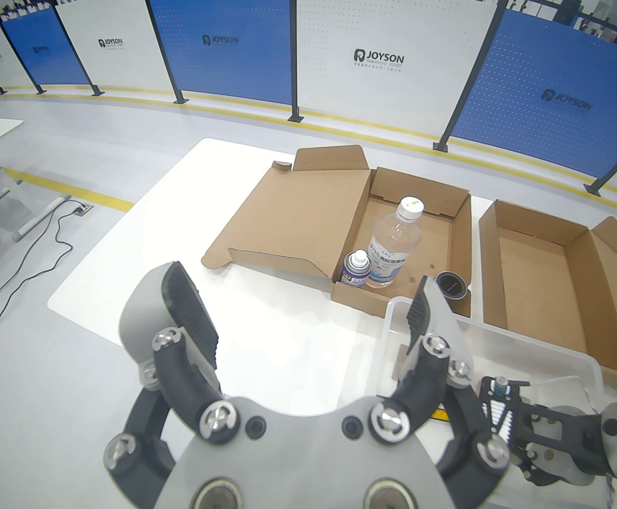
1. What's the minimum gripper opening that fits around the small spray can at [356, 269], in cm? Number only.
4.1
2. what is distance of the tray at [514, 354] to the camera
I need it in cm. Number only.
32.5
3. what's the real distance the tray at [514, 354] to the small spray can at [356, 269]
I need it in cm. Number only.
26.9
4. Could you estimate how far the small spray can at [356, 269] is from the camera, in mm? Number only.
342
